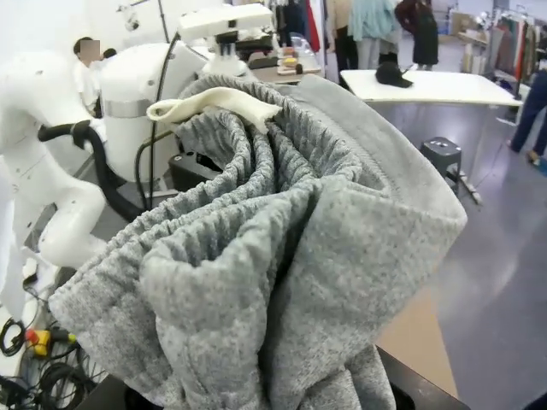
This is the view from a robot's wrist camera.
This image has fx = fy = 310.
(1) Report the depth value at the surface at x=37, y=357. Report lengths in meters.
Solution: about 0.711 meters
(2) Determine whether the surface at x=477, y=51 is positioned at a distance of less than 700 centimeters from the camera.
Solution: yes
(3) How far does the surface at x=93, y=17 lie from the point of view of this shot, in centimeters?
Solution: about 285.6 centimeters
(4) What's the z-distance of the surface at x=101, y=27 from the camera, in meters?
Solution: about 2.985 meters
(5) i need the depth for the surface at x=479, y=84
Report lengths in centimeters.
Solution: about 171.1 centimeters
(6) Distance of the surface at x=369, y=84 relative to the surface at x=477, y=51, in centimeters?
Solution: about 402.1 centimeters
